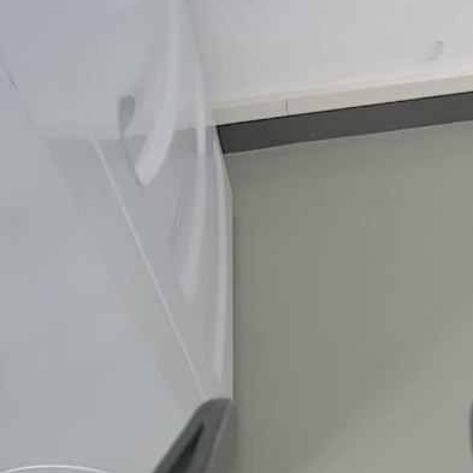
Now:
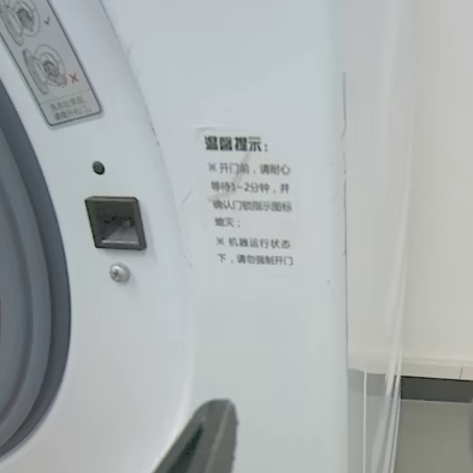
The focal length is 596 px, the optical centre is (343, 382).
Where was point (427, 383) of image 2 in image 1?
[250, 126]
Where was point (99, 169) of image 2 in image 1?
out of view
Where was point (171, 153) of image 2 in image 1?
out of view
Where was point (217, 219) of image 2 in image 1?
out of view
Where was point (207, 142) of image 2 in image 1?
out of view
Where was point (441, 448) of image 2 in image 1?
[277, 193]
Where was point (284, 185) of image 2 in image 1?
out of view
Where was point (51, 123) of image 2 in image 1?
out of view
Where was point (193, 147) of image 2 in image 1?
out of view
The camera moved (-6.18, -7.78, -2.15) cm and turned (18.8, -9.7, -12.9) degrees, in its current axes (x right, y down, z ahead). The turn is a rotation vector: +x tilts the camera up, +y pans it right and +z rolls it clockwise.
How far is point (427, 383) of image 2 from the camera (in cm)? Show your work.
Match in image 1: (250, 126)
Lens distortion: small
With the camera's turn undone = (250, 126) rotated by (-18.8, 9.7, 12.9) degrees = (388, 333)
Shift in y = 333 - 383 = -50 px
Pixels from centre = 333 - 382 = -49 px
Depth = (focal length * move down - pixels from centre * move ahead) / shift = (596 * (-7.78) - (-49) * (-2.15)) / (-50) = (-4636.88 - 105.35) / (-50) = -4742.23 / (-50) = 94.8 cm
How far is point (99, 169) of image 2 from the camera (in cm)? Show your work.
Match in image 1: out of view, so can't triangulate
Depth ≈ 23.9 cm
